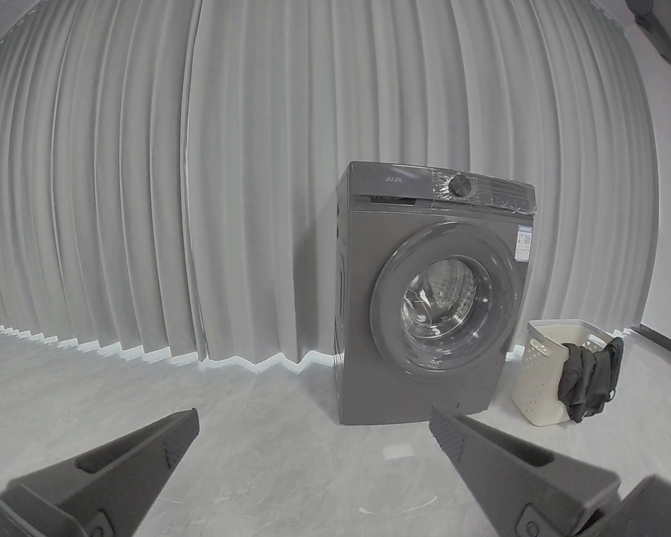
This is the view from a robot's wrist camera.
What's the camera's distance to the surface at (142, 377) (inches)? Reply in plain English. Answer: Looking through the camera, the surface at (142, 377) is about 35.7in away.
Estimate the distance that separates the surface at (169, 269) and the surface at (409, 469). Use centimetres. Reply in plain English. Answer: The distance of the surface at (169, 269) from the surface at (409, 469) is about 125.5cm.
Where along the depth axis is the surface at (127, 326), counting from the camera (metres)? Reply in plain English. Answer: Relative to the camera, the surface at (127, 326) sits at a depth of 1.051m.
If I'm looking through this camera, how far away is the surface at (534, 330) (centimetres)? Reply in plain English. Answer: Relative to the camera, the surface at (534, 330) sits at a depth of 79.5cm.
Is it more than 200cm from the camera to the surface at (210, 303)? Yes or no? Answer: no
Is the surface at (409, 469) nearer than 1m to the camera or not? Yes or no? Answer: yes
